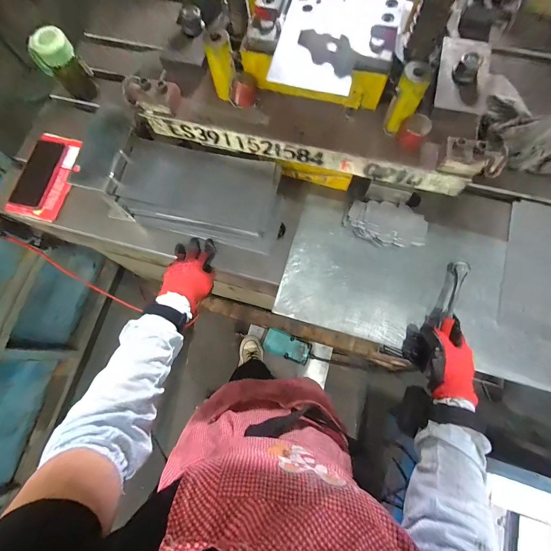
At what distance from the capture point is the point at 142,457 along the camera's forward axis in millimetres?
327

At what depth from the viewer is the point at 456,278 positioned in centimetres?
53.8

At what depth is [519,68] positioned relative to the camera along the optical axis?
66.5 centimetres

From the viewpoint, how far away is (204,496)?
210 mm

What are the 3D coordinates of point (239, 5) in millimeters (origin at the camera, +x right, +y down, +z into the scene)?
(-58, -439, 475)

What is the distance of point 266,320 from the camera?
4.406 ft

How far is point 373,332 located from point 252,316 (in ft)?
2.823

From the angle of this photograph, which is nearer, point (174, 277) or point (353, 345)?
point (174, 277)

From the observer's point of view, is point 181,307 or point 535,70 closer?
point 181,307

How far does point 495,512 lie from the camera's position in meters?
1.074

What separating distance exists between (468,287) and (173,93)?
2.073ft

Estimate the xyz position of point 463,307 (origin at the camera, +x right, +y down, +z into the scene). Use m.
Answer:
(0.346, 0.059, 0.540)

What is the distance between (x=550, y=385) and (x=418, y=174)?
42.5 centimetres

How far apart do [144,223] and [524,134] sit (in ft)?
2.564

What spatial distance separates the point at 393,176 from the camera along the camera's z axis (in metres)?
0.509

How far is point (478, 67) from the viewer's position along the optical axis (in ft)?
1.569

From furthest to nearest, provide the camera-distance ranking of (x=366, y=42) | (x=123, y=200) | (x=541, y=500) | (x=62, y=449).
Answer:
1. (x=541, y=500)
2. (x=123, y=200)
3. (x=366, y=42)
4. (x=62, y=449)

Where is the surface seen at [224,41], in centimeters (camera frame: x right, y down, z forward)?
(-7.6, -35.2, 43.9)

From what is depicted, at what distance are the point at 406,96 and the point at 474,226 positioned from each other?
0.302 meters

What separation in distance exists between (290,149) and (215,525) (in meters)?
0.504

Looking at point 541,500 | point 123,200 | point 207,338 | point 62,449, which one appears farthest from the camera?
point 207,338

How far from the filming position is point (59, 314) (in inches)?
52.20

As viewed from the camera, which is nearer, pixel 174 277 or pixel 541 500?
pixel 174 277
